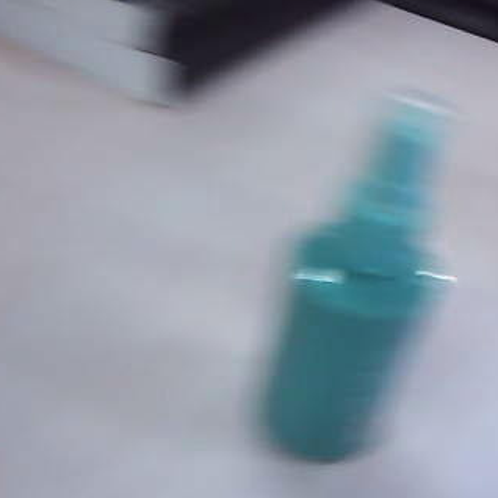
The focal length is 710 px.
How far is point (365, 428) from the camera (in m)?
0.241
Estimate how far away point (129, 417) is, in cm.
24.5
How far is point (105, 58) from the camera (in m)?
0.415
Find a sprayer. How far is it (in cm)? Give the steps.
Pixel: (354, 323)
Edges: (297, 247), (425, 311)
Size in the image = √((425 - 297)² + (311 - 247)²) = 143 px
True size ≈ 4.2 cm
Depth = focal length × true size / size in the image = 710 × 4.2 / 143 = 20.9 cm
